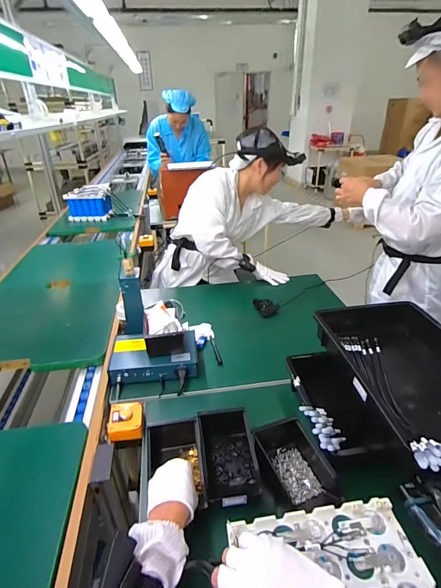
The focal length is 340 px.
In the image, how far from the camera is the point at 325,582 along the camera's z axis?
1.112ft

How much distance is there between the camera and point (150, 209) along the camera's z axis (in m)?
2.266

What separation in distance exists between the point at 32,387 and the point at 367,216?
135.5 cm

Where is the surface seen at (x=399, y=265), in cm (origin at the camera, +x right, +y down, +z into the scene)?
(61.8, -9.9, 116.9)

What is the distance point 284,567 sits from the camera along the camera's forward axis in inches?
13.80

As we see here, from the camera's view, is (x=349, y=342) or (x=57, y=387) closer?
(x=349, y=342)

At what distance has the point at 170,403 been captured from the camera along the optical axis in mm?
831

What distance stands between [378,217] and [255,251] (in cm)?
181.0

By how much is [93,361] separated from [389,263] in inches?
40.61

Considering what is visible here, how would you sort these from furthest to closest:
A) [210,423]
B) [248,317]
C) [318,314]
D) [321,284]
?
1. [321,284]
2. [248,317]
3. [318,314]
4. [210,423]

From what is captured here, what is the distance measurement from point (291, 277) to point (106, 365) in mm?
807

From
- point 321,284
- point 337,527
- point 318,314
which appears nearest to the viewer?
point 337,527

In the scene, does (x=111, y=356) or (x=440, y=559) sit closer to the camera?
(x=440, y=559)

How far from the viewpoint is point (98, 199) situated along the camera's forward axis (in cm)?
194.3

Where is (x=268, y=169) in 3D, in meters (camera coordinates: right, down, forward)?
(0.185, -0.484, 1.315)

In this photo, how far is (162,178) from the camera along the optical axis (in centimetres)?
199.6

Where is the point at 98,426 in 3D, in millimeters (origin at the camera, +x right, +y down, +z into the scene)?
(-268, 291, 742)

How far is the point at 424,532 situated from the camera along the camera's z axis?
56.2 cm

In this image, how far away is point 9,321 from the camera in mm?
1074

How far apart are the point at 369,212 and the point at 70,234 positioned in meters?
1.526

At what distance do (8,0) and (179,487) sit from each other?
7.608 feet

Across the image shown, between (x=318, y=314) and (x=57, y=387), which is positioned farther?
(x=57, y=387)

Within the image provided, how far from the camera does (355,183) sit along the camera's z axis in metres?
1.114
